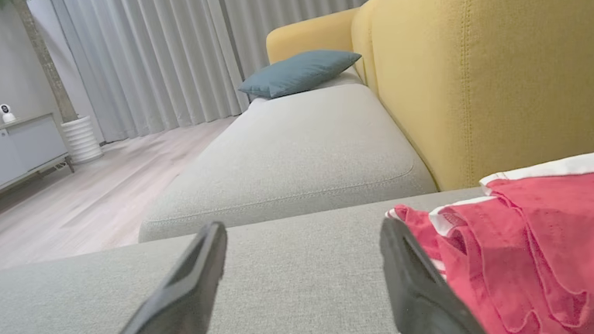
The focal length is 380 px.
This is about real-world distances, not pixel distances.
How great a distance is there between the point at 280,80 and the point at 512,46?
1301mm

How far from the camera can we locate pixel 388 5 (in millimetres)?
1086

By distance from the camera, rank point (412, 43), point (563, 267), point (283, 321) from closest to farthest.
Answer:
point (563, 267) → point (283, 321) → point (412, 43)

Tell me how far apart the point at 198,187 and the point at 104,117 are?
3.875 metres

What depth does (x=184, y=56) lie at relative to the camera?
3846 mm

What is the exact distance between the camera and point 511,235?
206mm

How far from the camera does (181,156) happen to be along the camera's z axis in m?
2.720

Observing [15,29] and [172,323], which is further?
[15,29]

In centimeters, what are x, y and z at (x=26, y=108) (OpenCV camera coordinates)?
(-218.6, -47.6, 311.6)

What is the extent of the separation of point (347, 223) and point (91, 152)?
3.536 meters

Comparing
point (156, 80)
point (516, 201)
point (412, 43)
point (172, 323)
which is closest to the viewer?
point (172, 323)

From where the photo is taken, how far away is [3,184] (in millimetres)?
2445

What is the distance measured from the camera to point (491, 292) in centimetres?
19.2

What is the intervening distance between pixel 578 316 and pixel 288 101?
4.335 ft

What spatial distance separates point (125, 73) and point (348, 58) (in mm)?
2947

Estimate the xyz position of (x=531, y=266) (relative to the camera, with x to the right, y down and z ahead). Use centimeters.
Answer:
(12.4, 5.3, 19.7)

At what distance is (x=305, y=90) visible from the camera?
1743mm

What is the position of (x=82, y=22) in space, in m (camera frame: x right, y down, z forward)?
(-2.074, -1.399, 3.806)

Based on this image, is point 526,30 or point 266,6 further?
point 266,6

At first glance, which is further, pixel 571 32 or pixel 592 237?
pixel 571 32

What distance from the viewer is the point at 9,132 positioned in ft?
8.547

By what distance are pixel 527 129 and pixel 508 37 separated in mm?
125

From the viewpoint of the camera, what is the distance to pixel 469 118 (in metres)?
0.547
